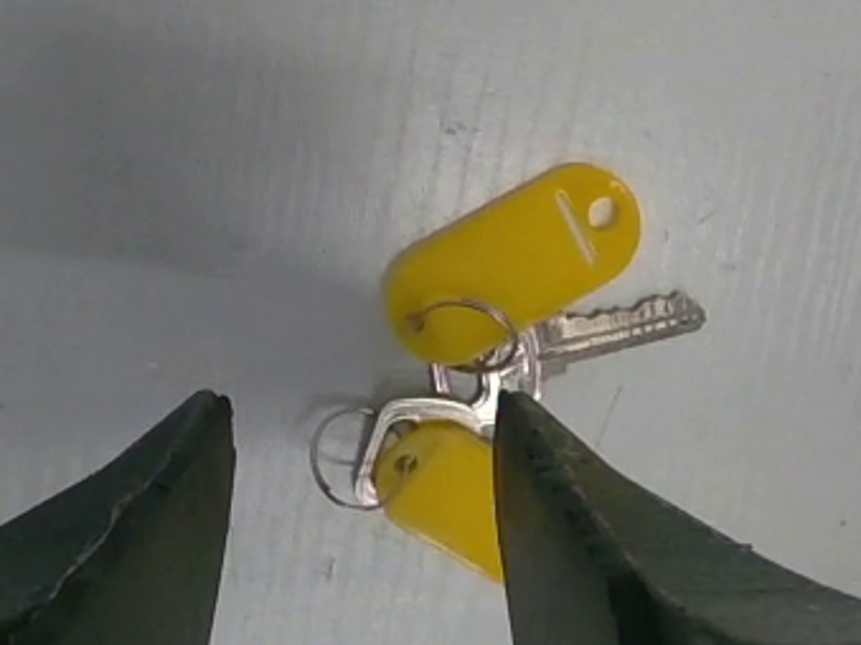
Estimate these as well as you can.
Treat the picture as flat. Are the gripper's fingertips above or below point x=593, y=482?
The gripper's fingertips appear above point x=593, y=482 in the picture.

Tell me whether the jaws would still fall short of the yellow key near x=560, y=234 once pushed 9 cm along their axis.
No

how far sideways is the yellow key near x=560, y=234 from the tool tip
3.3 cm right to line up with the yellow key near x=560, y=234.

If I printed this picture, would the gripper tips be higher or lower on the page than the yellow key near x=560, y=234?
In the picture, the gripper tips appear lower than the yellow key near x=560, y=234.

